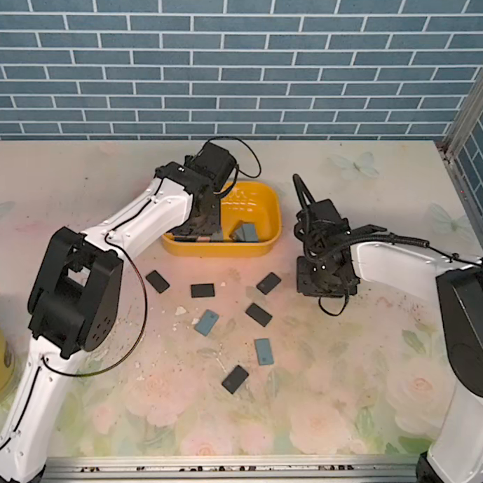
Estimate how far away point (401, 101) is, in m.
1.17
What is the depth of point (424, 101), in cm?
117.8
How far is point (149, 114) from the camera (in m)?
1.20
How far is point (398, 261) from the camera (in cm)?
62.6
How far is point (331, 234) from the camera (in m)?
0.80
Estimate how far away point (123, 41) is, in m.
1.05
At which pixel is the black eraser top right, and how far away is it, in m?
(271, 281), 1.000 m
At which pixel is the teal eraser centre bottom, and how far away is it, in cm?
(265, 357), 90.1 cm
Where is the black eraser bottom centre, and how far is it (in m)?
(231, 383), 0.874 m
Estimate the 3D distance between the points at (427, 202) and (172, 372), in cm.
67.3
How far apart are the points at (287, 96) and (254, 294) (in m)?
0.45
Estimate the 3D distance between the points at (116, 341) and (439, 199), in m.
0.76
